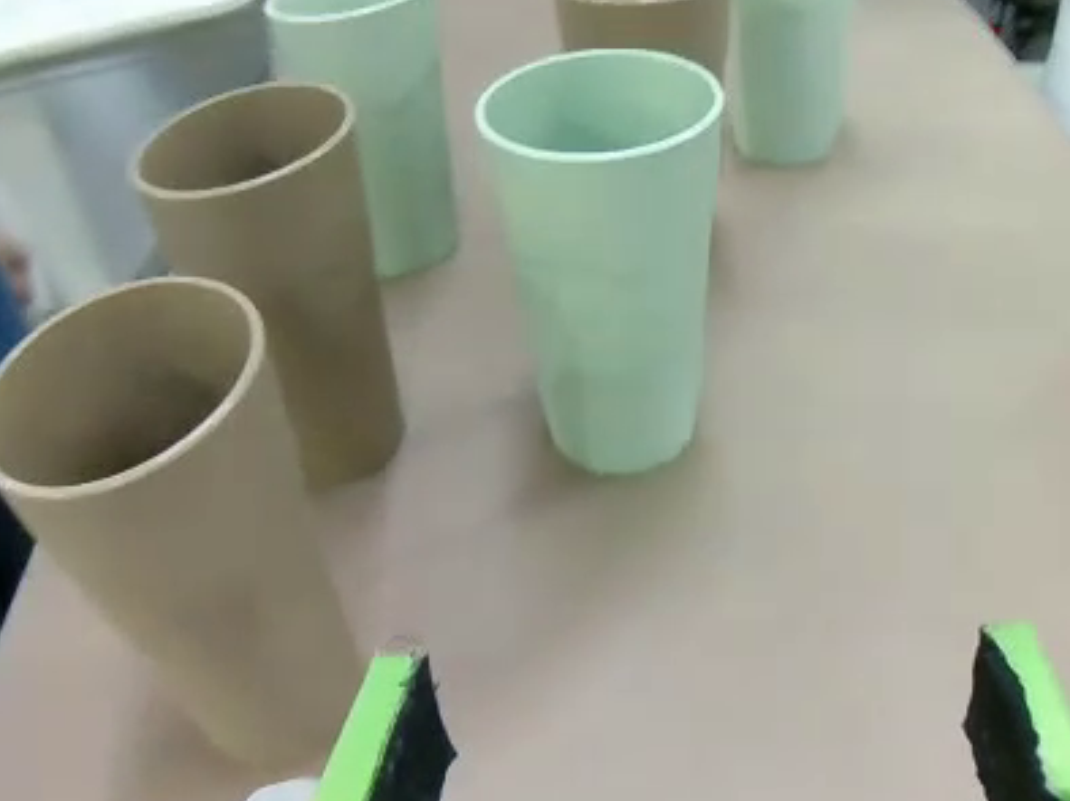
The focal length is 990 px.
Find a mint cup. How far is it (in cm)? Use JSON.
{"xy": [623, 272], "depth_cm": 34.2}
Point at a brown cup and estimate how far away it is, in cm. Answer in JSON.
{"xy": [148, 500], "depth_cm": 21.9}
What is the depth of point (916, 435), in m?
0.429
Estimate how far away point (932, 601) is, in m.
0.360
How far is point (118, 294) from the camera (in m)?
0.273
